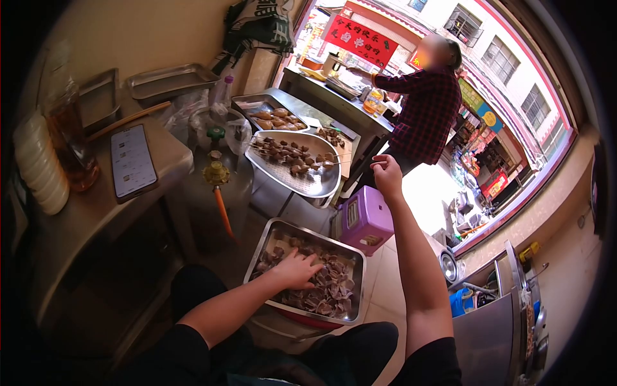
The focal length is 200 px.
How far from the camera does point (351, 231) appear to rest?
1106 millimetres

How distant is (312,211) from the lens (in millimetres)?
1337

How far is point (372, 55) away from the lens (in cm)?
164.0

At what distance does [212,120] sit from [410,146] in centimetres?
96.7

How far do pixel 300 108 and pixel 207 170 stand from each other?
33.35 inches

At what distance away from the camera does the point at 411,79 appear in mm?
803

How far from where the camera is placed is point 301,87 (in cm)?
132.5

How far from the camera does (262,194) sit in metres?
1.363

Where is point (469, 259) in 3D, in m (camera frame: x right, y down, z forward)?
(1.770, 0.752, 1.472)

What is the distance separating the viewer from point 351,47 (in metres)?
1.655

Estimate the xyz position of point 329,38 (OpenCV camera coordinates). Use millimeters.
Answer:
(273, -1760, 1793)

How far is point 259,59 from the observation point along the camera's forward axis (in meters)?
1.091

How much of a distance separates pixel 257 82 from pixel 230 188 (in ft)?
3.428

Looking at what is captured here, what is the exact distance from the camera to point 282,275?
0.426 m

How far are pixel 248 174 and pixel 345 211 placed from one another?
72.0cm

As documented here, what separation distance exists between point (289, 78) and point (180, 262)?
1342 mm

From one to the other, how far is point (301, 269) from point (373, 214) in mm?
726

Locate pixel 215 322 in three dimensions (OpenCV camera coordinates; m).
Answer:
(-0.166, 0.245, 0.277)
